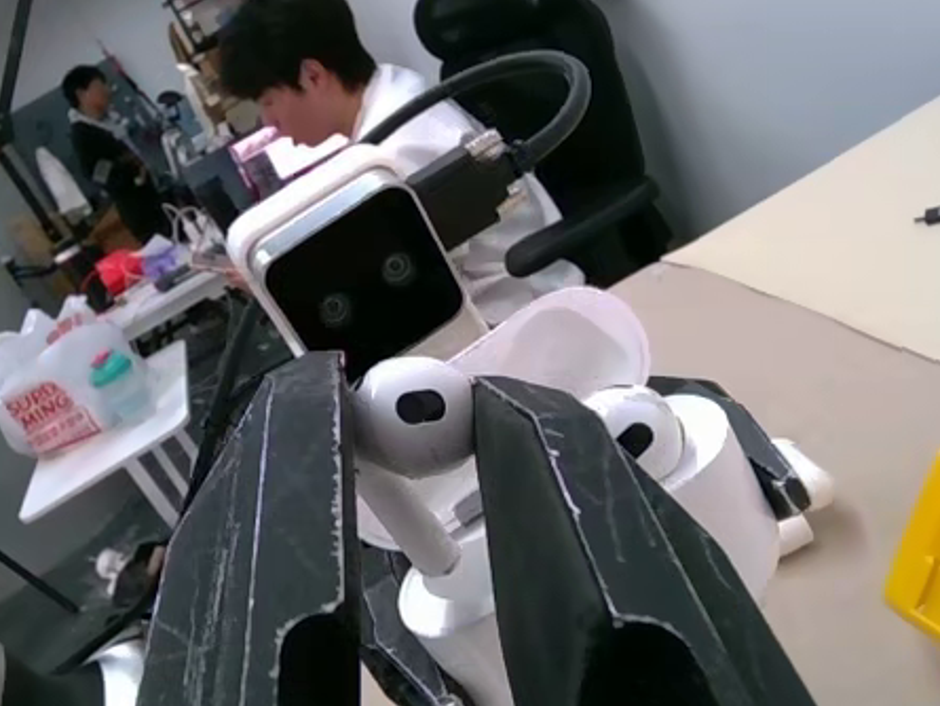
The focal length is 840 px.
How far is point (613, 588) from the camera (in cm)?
6.2
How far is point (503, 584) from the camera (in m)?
0.087
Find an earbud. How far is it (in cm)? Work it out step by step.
Location: (415, 404)
Edge pixels: (414, 358), (414, 476)
Size in the image = 476 − 358 = 118 px
True size ≈ 1.5 cm
Distance = focal length × true size ÷ size in the image = 840 × 1.5 ÷ 118 = 10.7 cm
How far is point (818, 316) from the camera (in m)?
0.526
